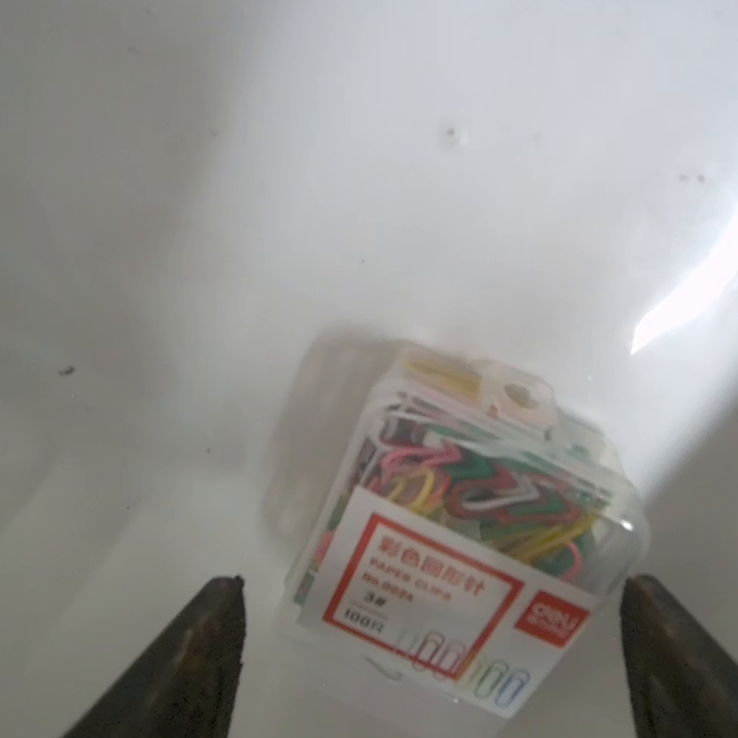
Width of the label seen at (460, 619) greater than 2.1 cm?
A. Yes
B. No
A
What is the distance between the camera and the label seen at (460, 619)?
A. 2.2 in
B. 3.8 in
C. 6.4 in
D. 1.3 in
B
